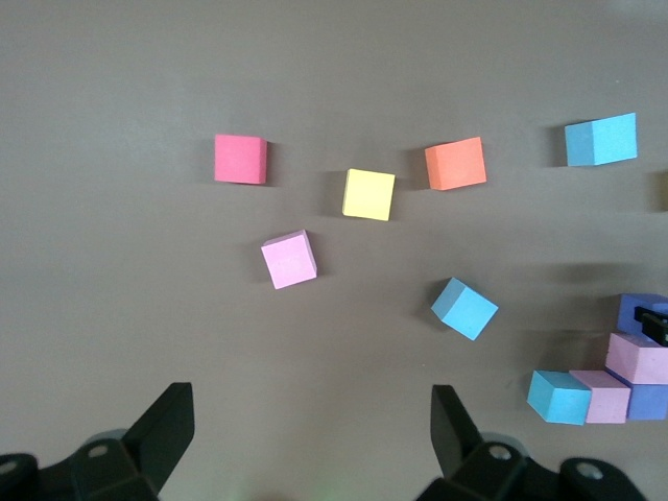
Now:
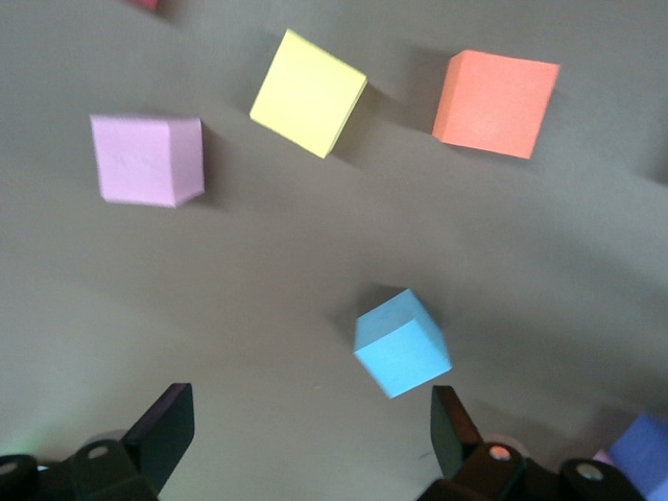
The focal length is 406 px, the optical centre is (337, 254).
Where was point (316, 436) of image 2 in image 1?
hidden
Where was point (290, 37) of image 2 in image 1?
[352, 170]
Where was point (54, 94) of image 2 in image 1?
[219, 246]
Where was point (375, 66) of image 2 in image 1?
[388, 167]
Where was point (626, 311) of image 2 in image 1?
[578, 239]
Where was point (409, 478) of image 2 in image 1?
[506, 407]
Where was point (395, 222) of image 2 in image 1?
[430, 242]
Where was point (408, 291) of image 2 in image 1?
[453, 278]
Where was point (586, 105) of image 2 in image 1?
[500, 145]
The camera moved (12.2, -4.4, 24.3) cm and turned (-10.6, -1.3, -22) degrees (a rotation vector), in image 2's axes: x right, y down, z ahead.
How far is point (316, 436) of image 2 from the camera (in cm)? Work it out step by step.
In image 1: hidden, so can't triangulate
Estimated depth ≈ 46.8 cm
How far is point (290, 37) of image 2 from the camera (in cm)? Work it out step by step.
In image 1: (352, 170)
Lens distortion: small
Without the rotation = (352, 170) rotated by (10.6, 1.3, 22) degrees = (409, 104)
Shift in x = 409 - 290 = 119 px
Pixels from centre = 409 - 337 = 72 px
Depth = (focal length * move right - pixels from centre * move ahead) / shift = (406 * 12.2 - 72 * 24.3) / 119 = (4953.2 - 1749.6) / 119 = 3203.6 / 119 = 26.9 cm
